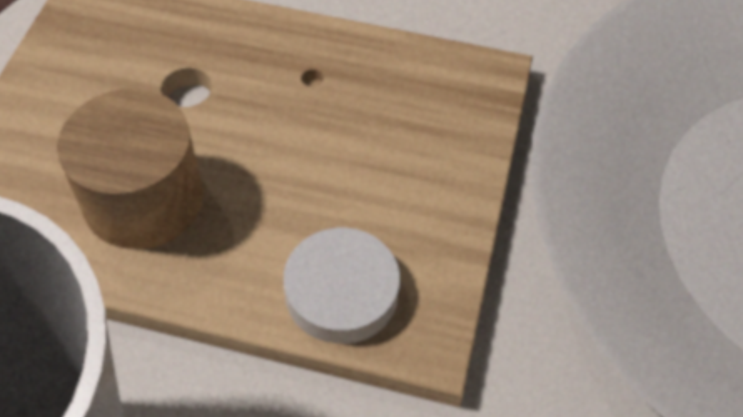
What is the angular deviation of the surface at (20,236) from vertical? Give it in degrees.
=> 8
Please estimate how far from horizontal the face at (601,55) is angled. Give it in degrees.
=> 29
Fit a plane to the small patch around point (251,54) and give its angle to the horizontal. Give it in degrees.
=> 0
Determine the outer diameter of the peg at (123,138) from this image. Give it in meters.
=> 0.035
